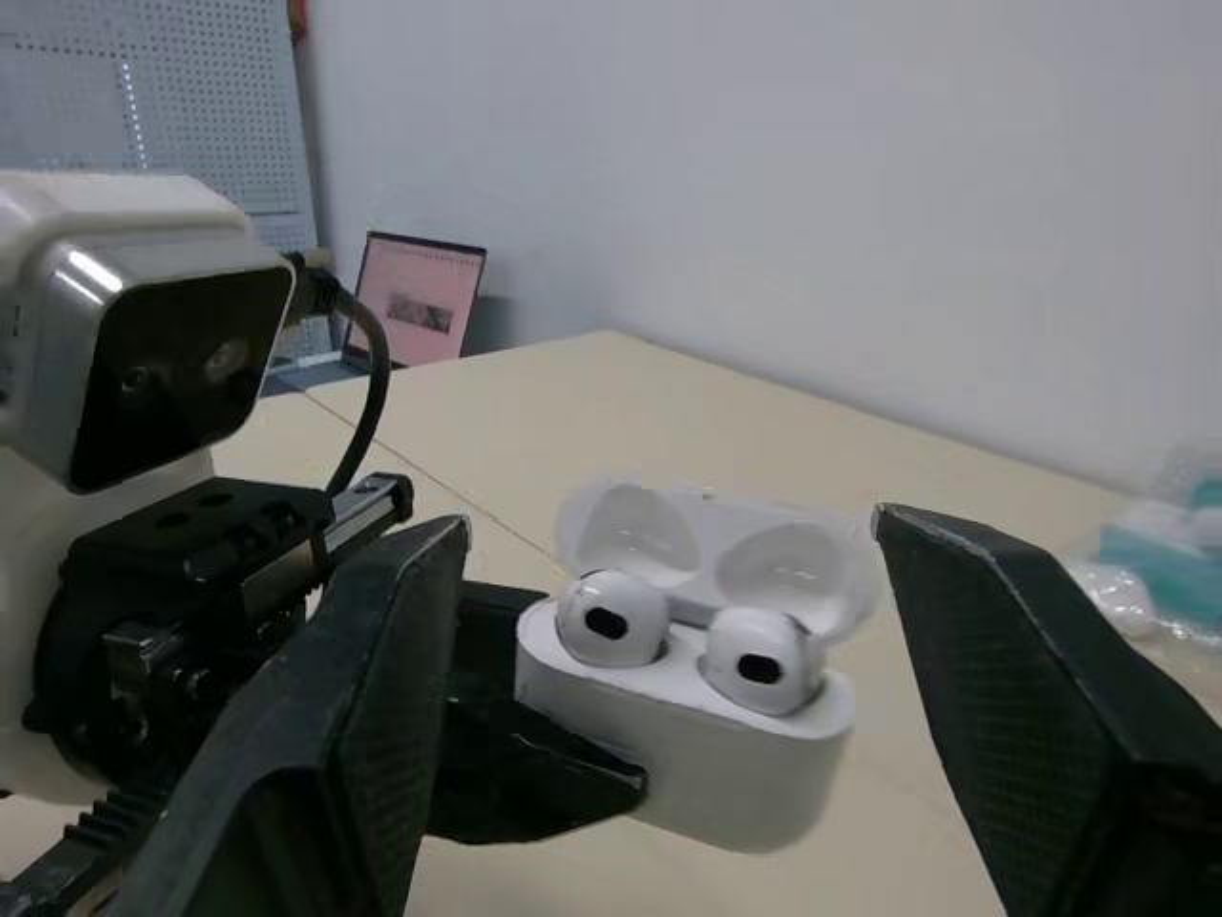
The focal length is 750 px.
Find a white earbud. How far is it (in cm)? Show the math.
Pixel: (613, 619)
Opposite edges: (556, 618), (669, 618)
Span in the image = 669 - 556 = 113 px
True span ≈ 1.8 cm
Distance = focal length × true span / span in the image = 750 × 1.8 / 113 = 11.9 cm
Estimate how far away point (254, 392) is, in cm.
13.5
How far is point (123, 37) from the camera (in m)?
1.090
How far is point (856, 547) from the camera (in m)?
0.114
